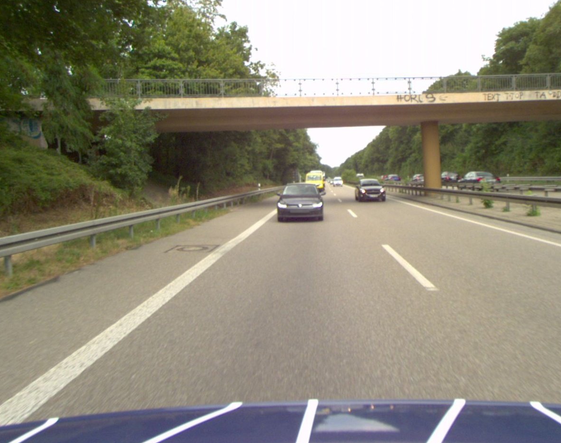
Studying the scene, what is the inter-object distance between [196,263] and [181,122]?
17039mm

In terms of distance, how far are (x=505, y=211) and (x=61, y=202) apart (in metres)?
15.5

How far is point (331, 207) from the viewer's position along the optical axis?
2032 centimetres

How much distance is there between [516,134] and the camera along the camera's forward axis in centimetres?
4885

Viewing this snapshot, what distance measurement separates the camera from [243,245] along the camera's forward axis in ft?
37.4

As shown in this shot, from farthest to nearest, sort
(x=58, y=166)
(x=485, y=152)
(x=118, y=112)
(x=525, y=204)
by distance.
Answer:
(x=485, y=152), (x=118, y=112), (x=58, y=166), (x=525, y=204)

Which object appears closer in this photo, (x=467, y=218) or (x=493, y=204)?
(x=467, y=218)

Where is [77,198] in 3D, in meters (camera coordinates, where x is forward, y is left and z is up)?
(16.80, 7.46, 0.91)

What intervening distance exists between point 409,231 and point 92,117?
15441 mm

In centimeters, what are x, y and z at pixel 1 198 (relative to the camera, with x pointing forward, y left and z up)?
(1230, 742, 68)

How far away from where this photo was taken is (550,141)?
141 feet

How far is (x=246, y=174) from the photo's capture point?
51705mm

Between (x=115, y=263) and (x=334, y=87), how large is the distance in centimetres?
1740

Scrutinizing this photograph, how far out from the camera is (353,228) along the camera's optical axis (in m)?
12.6

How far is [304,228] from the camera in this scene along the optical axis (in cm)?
1467

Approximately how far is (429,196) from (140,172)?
1592cm

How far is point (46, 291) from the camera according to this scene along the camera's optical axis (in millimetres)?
7266

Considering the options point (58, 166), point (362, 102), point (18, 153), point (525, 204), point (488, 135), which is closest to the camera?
point (525, 204)

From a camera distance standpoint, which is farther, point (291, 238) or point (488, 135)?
point (488, 135)

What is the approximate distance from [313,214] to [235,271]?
7.86m

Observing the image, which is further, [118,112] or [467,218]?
[118,112]

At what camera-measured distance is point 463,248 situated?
8.59 m

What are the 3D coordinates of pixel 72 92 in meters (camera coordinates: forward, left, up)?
(17.80, 8.29, 5.26)
